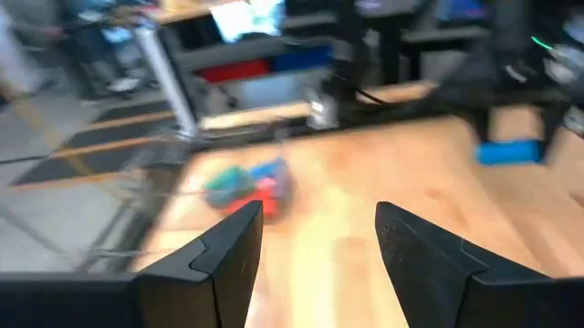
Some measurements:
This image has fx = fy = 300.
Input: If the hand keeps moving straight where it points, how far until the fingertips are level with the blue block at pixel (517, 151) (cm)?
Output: 24.1 cm
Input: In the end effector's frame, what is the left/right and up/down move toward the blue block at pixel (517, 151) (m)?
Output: right: 0.258 m; down: 0.047 m
